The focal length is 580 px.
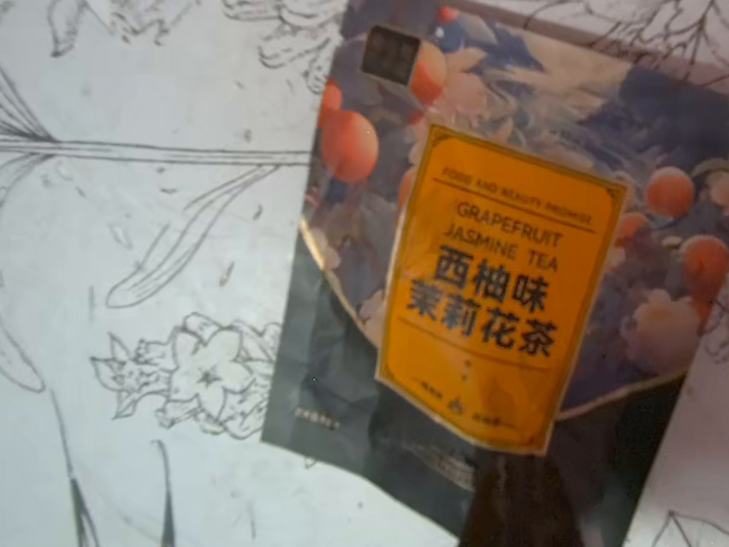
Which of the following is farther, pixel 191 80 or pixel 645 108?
pixel 191 80

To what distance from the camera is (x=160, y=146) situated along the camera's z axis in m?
0.127

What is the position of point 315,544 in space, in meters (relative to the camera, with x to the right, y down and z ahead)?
(-0.008, 0.053, 0.142)

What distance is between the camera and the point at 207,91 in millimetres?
120

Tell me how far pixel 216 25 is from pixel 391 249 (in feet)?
0.171

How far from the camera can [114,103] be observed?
12.8cm

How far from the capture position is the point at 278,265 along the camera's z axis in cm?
12.6

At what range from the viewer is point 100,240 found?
0.452 feet

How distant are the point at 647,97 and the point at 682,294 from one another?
35 millimetres

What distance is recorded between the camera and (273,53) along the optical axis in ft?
0.373

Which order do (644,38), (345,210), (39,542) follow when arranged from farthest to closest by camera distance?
(39,542) → (345,210) → (644,38)

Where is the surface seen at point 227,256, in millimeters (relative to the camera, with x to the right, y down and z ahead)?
(-26, -4, 129)

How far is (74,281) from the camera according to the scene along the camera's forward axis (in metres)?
0.143

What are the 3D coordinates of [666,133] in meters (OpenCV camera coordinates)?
(0.052, -0.022, 0.090)

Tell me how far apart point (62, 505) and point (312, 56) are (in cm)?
11.2

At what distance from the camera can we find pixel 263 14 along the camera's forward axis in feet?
0.368

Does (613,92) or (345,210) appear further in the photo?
(345,210)

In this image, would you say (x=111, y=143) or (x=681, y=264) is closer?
(x=681, y=264)

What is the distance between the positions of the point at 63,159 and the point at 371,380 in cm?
7.5

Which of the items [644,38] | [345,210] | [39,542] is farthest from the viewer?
[39,542]

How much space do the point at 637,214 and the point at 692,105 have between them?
20 mm

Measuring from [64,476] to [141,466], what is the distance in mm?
19

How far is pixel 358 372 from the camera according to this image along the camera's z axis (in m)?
0.124
